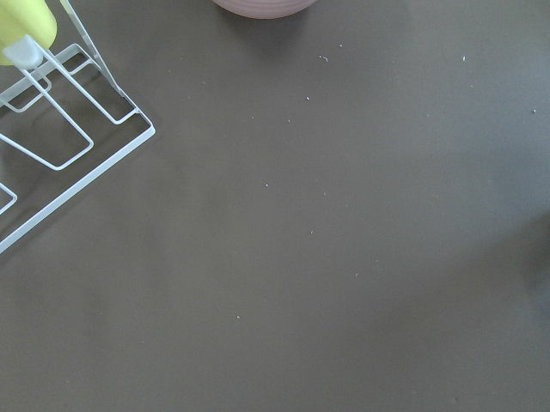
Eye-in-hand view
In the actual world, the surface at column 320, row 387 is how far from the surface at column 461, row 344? Going straight from the surface at column 320, row 387 to the surface at column 461, row 344 covers 14.2 cm.
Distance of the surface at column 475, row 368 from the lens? In this image, the depth of the surface at column 475, row 368 is roughly 37.9 cm.
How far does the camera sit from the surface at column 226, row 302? In this image, the depth of the surface at column 226, row 302 is roughly 38.5 cm.
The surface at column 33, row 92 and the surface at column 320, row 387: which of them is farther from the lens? Of the surface at column 33, row 92 and the surface at column 320, row 387, the one with the larger depth is the surface at column 33, row 92.
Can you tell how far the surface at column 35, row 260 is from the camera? Measured from the camera, the surface at column 35, row 260 is 39.1 cm away.
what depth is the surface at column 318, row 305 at The estimated depth of the surface at column 318, row 305 from the camera is 38.7 cm.
